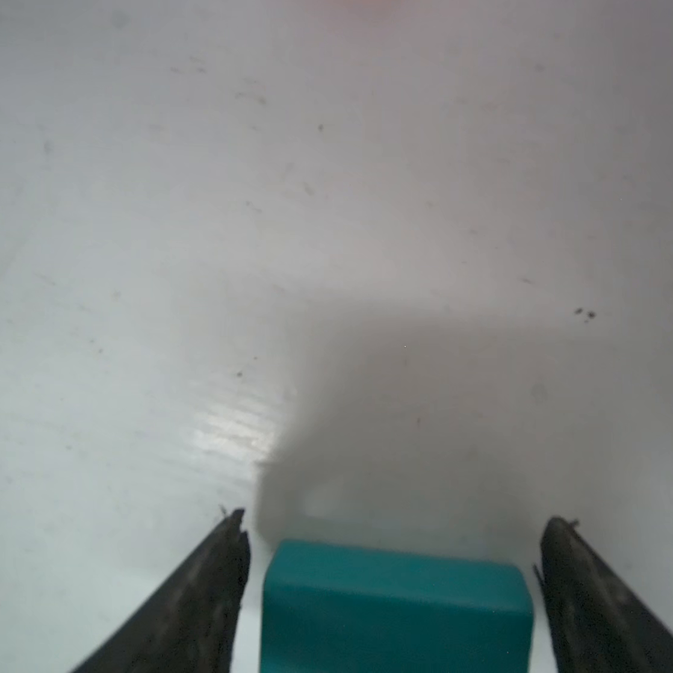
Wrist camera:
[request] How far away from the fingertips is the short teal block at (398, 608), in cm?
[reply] 1.4
